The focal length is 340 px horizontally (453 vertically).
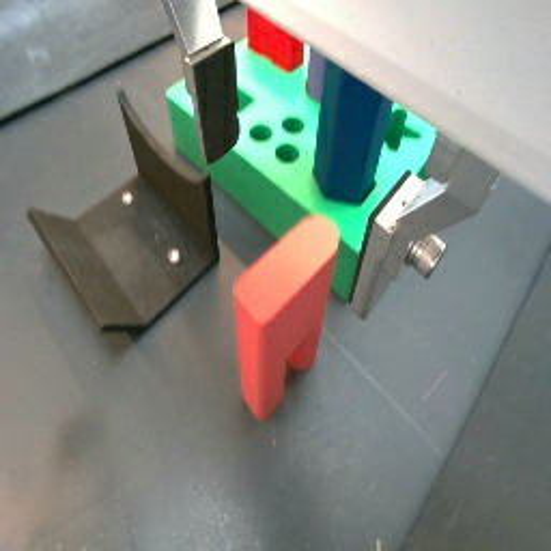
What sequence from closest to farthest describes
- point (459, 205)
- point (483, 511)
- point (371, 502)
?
point (459, 205) → point (483, 511) → point (371, 502)

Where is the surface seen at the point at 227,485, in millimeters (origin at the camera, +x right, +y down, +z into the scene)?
(-28, 103, 219)

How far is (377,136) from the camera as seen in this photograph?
0.23m

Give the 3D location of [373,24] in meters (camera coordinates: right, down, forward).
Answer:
(0.022, -0.039, 0.069)

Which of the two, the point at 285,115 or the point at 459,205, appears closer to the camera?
the point at 459,205

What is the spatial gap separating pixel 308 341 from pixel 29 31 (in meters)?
0.43

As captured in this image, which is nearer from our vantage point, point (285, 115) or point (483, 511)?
point (483, 511)

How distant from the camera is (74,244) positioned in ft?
0.92

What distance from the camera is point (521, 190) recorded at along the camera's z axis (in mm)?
350

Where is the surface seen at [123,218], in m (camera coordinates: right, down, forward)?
(-0.136, -0.040, 0.314)

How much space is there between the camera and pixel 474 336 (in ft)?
0.89

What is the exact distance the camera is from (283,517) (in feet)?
0.69

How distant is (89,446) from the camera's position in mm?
228

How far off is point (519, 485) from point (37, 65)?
54.3 centimetres

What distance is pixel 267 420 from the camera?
23.8 centimetres

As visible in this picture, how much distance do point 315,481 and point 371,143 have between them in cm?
17.6

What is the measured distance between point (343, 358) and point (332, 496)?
7.6 cm

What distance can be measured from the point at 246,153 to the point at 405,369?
0.610ft

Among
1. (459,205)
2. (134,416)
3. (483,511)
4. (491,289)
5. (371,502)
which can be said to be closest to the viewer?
(459,205)

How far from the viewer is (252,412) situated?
9.47 inches

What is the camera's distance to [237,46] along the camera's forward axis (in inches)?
14.90

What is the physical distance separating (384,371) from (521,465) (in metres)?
0.09

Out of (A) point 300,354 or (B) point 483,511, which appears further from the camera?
(A) point 300,354
